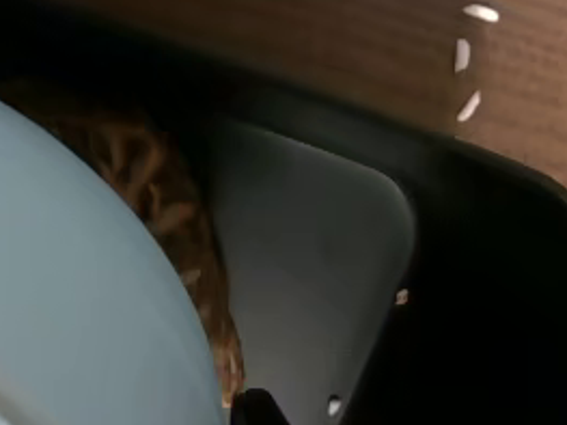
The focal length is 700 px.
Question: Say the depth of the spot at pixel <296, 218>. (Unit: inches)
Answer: 5.0

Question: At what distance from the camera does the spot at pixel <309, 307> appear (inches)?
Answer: 5.2

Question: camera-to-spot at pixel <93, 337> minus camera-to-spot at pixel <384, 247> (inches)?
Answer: -2.7

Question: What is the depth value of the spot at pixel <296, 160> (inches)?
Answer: 4.9

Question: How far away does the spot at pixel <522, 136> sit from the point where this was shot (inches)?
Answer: 5.4

